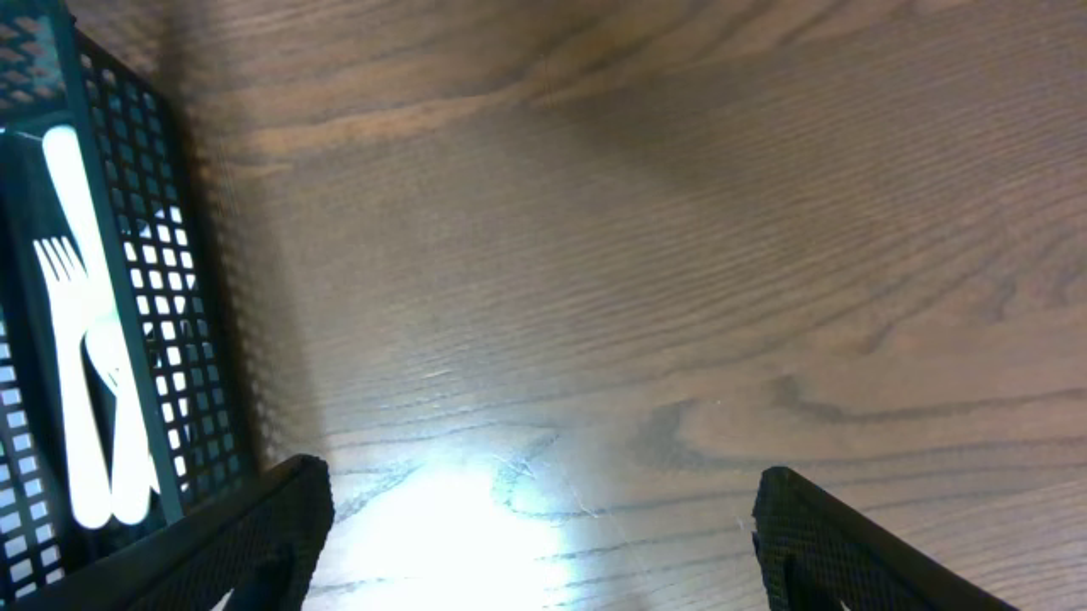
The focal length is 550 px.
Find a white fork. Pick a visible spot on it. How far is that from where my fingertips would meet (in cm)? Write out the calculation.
Where the fingertips would meet: pixel (537, 505), depth ≈ 9.5 cm
White fork: pixel (61, 269), depth ≈ 29.6 cm
Forward = object depth - fingertip depth = 29.6 - 9.5 = 20.1 cm
Right of the fingertips ≈ -25.8 cm
Down from the fingertips ≈ -5.3 cm
Total distance = √(forward² + right² + down²) = √(20.1² + (-25.8)² + (-5.3)²) = 33.1 cm
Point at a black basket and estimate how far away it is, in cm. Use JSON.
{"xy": [70, 85], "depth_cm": 22.4}
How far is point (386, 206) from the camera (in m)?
0.308
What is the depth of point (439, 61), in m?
0.307
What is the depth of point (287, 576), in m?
0.082
